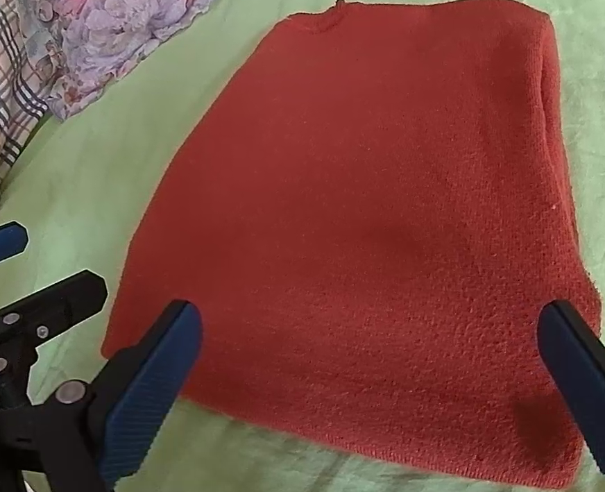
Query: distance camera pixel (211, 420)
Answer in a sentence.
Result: In camera coordinates, pixel (211, 420) has a depth of 0.201 m.
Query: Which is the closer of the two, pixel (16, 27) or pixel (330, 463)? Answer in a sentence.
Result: Measured from the camera, the closer of pixel (16, 27) and pixel (330, 463) is pixel (330, 463).
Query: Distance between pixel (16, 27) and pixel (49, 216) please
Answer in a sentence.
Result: As the crow flies, pixel (16, 27) to pixel (49, 216) is 0.329 m.
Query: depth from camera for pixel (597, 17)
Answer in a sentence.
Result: Pixel (597, 17) appears at a camera distance of 0.236 m.
